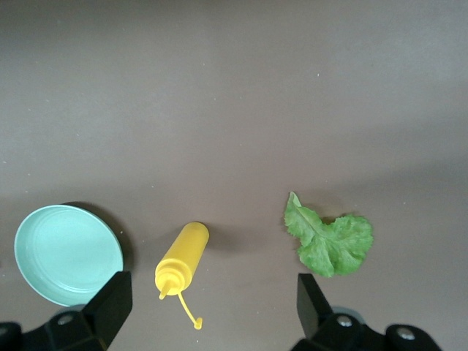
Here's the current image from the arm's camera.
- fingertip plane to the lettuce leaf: 0.299 meters
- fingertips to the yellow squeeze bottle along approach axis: 0.182 meters
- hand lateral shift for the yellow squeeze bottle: 0.061 meters to the left
